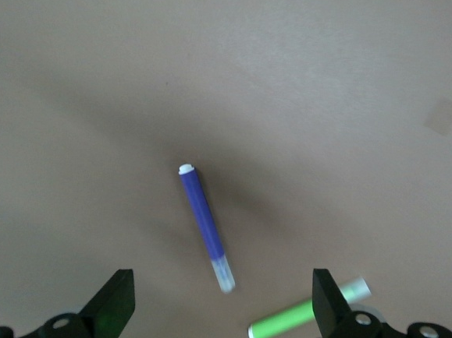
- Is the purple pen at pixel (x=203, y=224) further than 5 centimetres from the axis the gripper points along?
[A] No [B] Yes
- A
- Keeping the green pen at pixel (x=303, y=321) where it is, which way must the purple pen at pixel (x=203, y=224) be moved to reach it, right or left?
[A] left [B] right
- B
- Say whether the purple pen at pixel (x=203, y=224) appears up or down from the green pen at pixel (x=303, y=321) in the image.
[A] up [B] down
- A
